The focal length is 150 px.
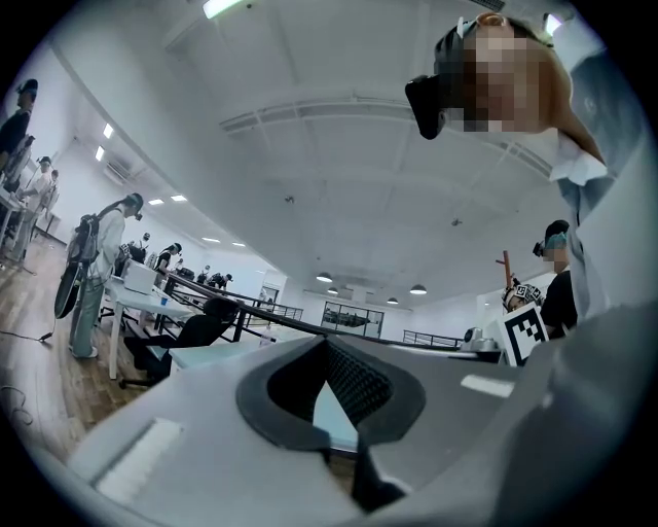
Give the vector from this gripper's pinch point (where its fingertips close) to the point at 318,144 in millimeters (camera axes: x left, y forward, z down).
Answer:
(123, 2220, -2071)

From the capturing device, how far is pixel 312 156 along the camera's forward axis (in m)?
2.598

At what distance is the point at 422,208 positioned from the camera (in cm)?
305.9

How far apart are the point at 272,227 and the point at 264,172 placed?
1519 mm

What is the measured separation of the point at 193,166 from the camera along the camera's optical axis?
5.741ft

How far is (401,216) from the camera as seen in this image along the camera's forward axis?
11.538 feet

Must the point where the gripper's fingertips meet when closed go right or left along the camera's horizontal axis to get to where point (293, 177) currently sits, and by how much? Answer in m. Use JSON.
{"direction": "left", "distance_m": 0.703}

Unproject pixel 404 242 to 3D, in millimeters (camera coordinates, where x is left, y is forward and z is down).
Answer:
(-2413, 4385, -557)

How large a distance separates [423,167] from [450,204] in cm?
115.7

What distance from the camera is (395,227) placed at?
396.8 centimetres

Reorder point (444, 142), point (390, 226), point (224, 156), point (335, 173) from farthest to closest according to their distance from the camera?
point (390, 226) → point (335, 173) → point (224, 156) → point (444, 142)

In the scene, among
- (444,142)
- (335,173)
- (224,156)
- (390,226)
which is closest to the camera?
(444,142)

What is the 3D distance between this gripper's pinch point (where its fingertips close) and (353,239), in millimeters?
4998

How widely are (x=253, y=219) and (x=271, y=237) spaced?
0.928m

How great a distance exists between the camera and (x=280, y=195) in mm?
3822

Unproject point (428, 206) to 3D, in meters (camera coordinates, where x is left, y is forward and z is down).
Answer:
(-2.268, 2.944, -1.196)

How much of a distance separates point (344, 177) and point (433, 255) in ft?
12.483

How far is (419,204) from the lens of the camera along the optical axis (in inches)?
117.33

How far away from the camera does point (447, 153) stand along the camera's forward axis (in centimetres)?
178.3

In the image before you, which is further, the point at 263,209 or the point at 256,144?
the point at 263,209

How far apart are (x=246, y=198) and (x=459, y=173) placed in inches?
163.36

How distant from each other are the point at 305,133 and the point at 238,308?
2730mm

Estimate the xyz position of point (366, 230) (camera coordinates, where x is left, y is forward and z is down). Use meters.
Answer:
(-1.214, 4.395, -0.898)

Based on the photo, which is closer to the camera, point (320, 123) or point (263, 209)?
point (320, 123)

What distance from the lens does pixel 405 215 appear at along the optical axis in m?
3.444

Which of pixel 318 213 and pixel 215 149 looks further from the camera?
pixel 318 213
